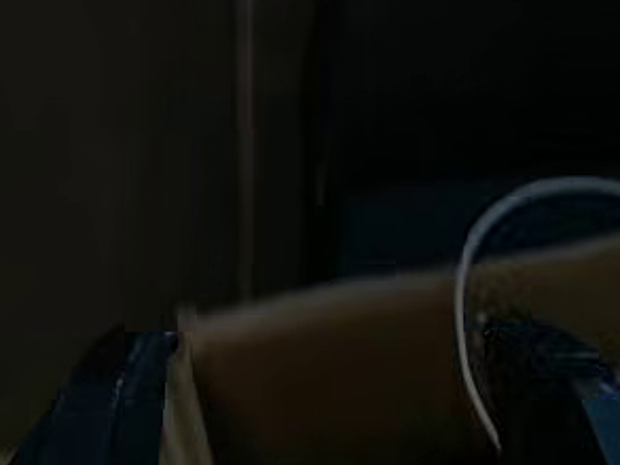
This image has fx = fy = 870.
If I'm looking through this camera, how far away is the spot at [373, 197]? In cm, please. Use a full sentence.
From where the picture was taken, the spot at [373, 197] is about 44.4 centimetres away.

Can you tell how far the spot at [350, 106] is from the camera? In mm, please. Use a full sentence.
The camera is separated from the spot at [350, 106] by 425 millimetres.

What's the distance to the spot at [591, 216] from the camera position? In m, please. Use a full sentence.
The range from the camera to the spot at [591, 216] is 0.425 metres.

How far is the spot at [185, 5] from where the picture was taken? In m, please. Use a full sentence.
In this image, the depth of the spot at [185, 5] is roughly 0.606 metres.

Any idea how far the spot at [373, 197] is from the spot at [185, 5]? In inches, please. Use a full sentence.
The segment joining the spot at [373, 197] and the spot at [185, 5] has a length of 9.7 inches.

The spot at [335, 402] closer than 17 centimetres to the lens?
No.

